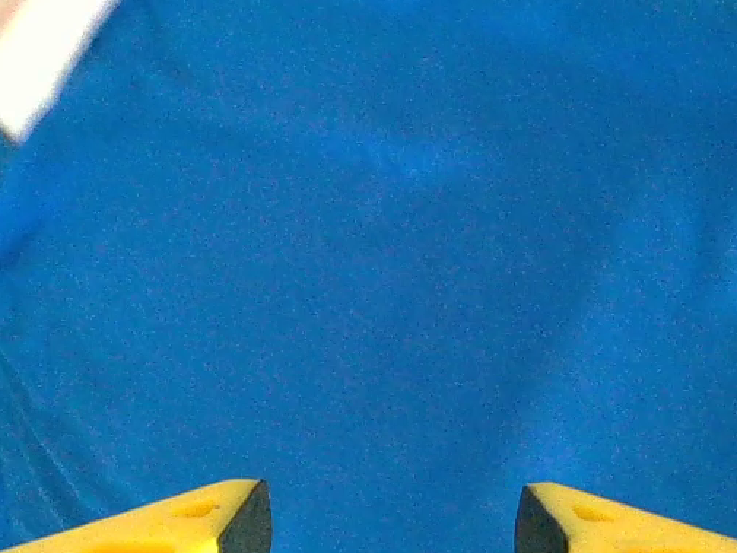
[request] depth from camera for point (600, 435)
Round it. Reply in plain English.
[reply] From the viewpoint of this photo, point (600, 435) is 7 inches away.
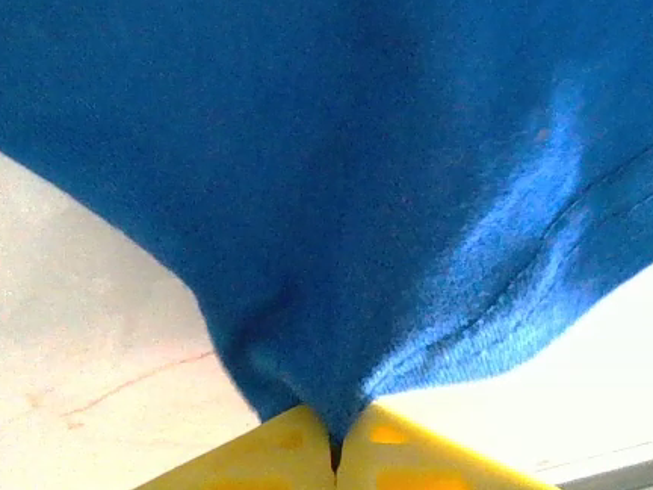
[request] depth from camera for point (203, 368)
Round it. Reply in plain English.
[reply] From the viewpoint of this photo, point (203, 368) is 5 inches away.
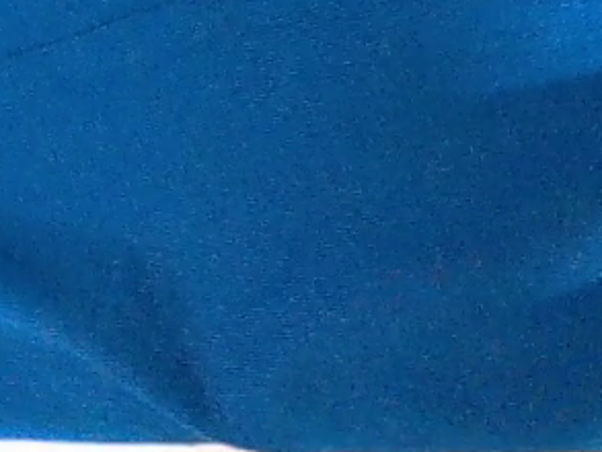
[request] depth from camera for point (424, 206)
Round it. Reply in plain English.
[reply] From the viewpoint of this photo, point (424, 206) is 5 inches away.
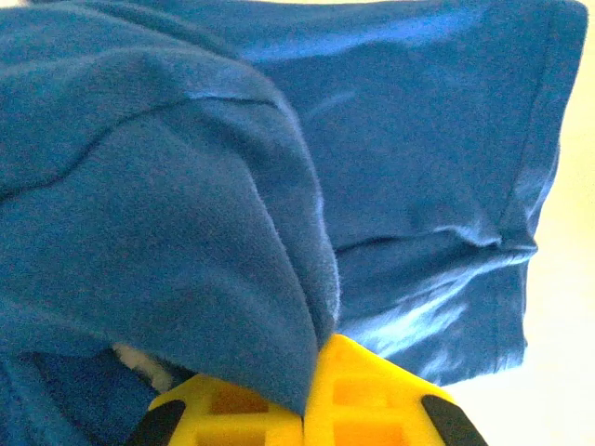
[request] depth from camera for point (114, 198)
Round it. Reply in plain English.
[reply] From the viewpoint of this photo, point (114, 198) is 3 inches away.
